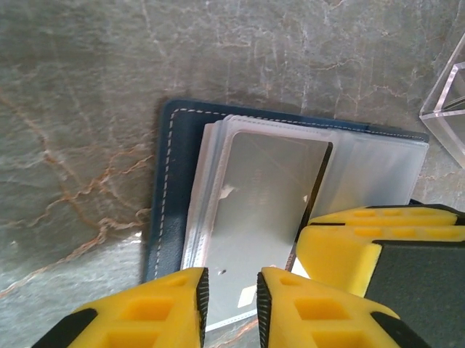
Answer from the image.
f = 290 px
Is the grey credit card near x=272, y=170 found on the right side of the jaws from the camera's view?
Answer: Yes.
How far ahead of the fingertips is the grey credit card, measured along the gripper's pointing direction?
Answer: Roughly 34 mm ahead of the tips.
